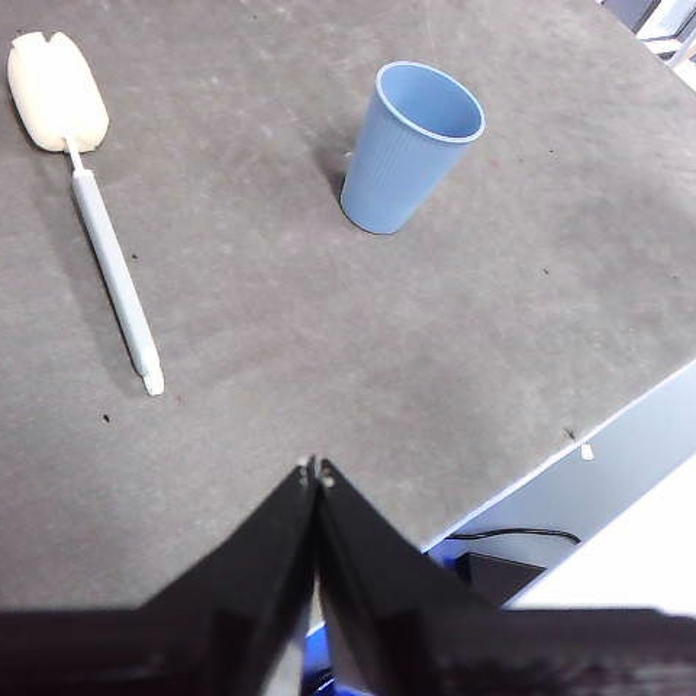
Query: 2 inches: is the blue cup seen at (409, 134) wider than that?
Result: yes
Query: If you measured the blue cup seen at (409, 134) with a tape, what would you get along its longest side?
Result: 4.8 inches
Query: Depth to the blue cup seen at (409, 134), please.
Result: 17.1 inches
